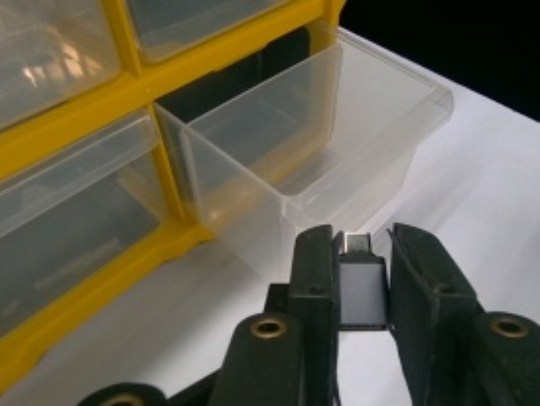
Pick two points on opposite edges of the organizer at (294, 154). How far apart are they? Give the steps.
Physical size ~ 14.5 cm
Edge pixels: (192, 202), (451, 102)
Size in the image = sqrt((451 - 192)**2 + (202 - 102)**2) = 278 px
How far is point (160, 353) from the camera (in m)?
0.230
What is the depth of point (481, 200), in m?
0.315
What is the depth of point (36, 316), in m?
0.211
